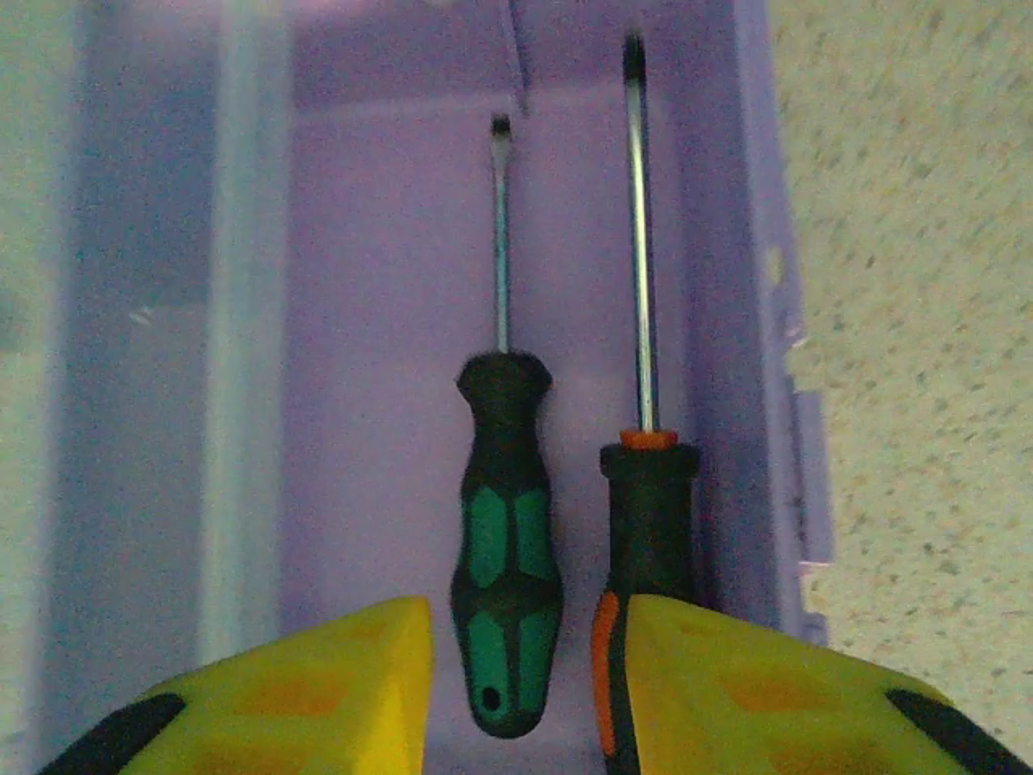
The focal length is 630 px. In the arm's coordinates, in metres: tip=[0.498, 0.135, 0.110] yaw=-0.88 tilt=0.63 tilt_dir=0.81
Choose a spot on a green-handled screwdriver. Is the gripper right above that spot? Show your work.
Green-handled screwdriver: at (509, 565)
Where the gripper would land: (552, 575)
Gap right in the picture ≈ -0.011 m
Gap up in the picture ≈ 0.003 m
Picture right, in the arm's axes = (cos(yaw), sin(yaw)) = (cos(-0.88), sin(-0.88)) = (0.637, -0.771)
Picture up, in the arm's axes = (-sin(yaw), cos(yaw)) = (0.771, 0.637)
Move = gap right * picture right + gap up * picture up = -0.011 * (0.637, -0.771) + 0.003 * (0.771, 0.637) = (-0.005, 0.010) m
Goal = tip + move = (0.498, 0.135) + (-0.005, 0.010) = (0.493, 0.145) m
Distance to move = sqrt((-0.005)^2 + 0.010^2) = 0.011 m
Lined up (within 0.02 m)? 0.011 < 0.02, so yes
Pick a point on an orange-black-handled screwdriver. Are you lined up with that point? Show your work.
Orange-black-handled screwdriver: at (646, 501)
Where the gripper would land: (552, 575)
Gap right in the picture ≈ 0.023 m
Gap up in the picture ≈ 0.019 m
Picture right, in the arm's axes = (cos(yaw), sin(yaw)) = (cos(-0.88), sin(-0.88)) = (0.637, -0.771)
Picture up, in the arm's axes = (-sin(yaw), cos(yaw)) = (0.771, 0.637)
Move = gap right * picture right + gap up * picture up = 0.023 * (0.637, -0.771) + 0.019 * (0.771, 0.637) = (0.029, -0.006) m
Goal = tip + move = (0.498, 0.135) + (0.029, -0.006) = (0.527, 0.129) m
Distance to move = sqrt(0.029^2 + (-0.006)^2) = 0.030 m
Lined up (within 0.02 m)? 0.030 >= 0.02, so no
